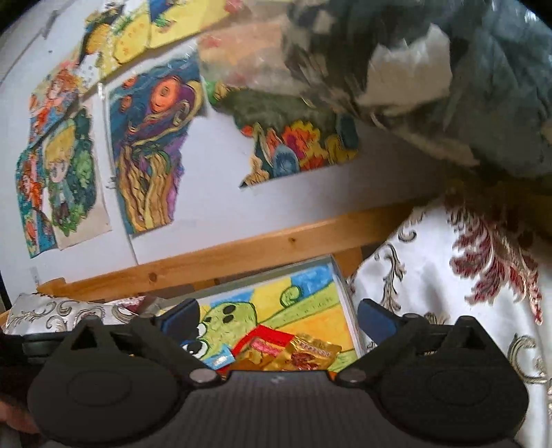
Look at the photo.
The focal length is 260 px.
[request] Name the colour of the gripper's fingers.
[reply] Black
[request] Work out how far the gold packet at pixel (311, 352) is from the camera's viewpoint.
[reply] 10.9 inches
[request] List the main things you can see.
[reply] Black gripper, open container, packets, wooden rail, patterned fabrics, bundled bedding
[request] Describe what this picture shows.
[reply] A black gripper is in front of an open container with a colourful lining and a few packets inside, with a wooden rail, patterned fabrics and bundled bedding behind it.
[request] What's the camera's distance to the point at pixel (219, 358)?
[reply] 10.8 inches
